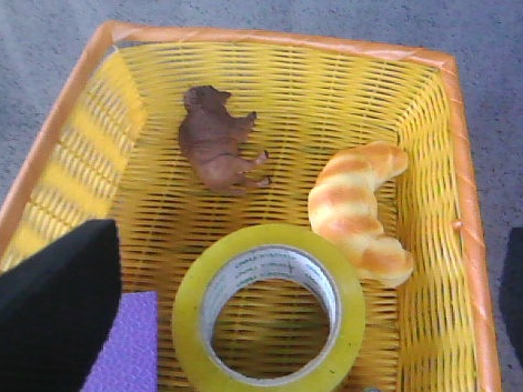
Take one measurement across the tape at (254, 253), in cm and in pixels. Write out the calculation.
Physical span ≈ 11.1 cm
Opposite edges: (173, 316), (364, 316)
Span in pixels = 364 - 173 = 191 px
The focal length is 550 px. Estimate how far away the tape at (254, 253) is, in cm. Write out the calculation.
Depth = focal length · physical span / span in pixels = 550 · 11.1 / 191 = 32.0 cm
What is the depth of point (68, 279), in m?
0.089
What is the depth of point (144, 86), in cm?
44.4
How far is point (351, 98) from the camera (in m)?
0.460
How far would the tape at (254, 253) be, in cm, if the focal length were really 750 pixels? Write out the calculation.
Depth = focal length · physical span / span in pixels = 750 · 11.1 / 191 = 43.6 cm
